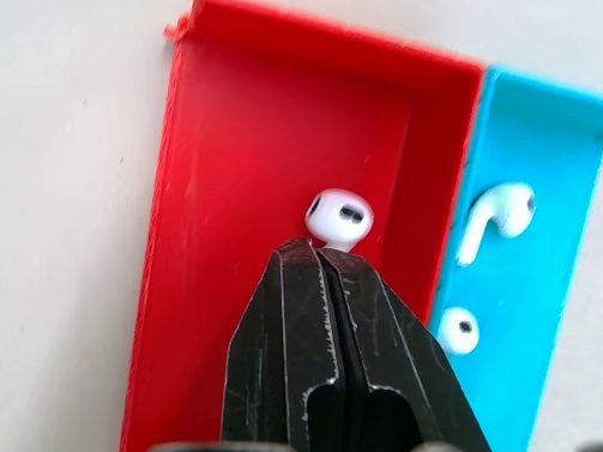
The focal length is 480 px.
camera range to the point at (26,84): 12.0 cm
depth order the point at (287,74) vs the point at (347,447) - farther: The point at (287,74)
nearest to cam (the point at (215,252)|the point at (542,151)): The point at (215,252)
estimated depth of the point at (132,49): 12.6 cm
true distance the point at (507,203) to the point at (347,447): 11.3 cm
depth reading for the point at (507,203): 15.0 cm
